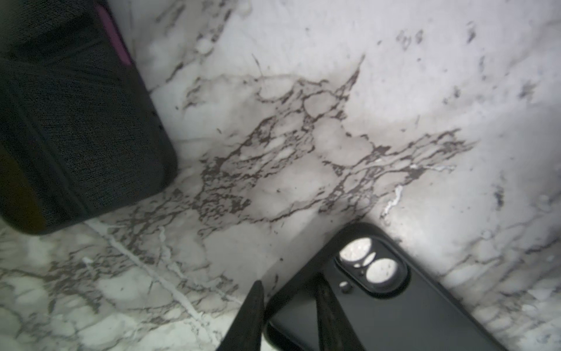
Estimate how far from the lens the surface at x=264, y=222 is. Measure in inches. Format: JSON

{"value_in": 3.6}

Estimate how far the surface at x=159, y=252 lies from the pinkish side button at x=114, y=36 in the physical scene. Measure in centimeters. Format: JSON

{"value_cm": 8.3}

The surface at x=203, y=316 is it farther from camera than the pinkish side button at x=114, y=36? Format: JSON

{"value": true}

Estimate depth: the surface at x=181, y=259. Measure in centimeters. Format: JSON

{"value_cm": 9.4}

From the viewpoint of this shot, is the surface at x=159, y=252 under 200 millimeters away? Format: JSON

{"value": true}

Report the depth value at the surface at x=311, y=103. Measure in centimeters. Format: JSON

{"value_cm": 7.9}

